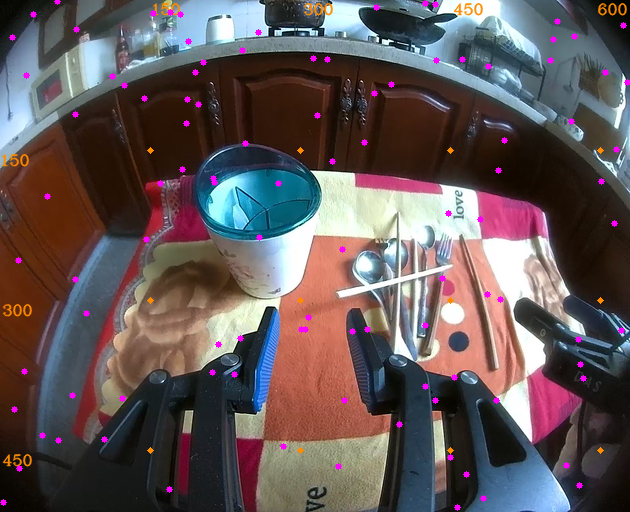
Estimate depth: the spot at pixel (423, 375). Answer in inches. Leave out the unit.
2.7
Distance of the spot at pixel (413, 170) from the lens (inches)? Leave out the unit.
30.2
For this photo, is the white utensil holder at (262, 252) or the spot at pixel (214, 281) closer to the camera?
white utensil holder at (262, 252)
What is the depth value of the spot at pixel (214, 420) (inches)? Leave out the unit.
2.0
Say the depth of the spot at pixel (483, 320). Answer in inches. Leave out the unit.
10.5
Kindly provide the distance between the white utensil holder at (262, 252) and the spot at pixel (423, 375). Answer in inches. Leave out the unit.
6.5
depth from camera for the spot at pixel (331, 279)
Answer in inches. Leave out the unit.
12.1
